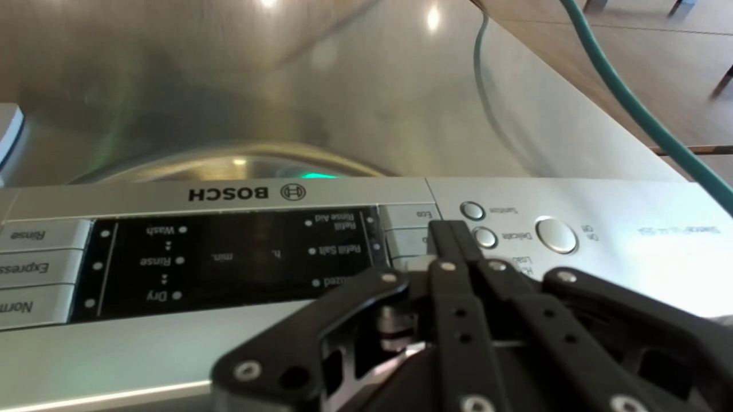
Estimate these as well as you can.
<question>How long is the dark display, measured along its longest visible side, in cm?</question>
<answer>Approximately 11.7 cm.</answer>
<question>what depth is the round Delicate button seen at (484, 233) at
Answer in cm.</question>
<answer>Approximately 20.1 cm.</answer>
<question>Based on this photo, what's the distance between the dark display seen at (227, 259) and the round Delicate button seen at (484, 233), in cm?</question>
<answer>Approximately 11.7 cm.</answer>
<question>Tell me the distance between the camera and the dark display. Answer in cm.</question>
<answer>Approximately 16.9 cm.</answer>
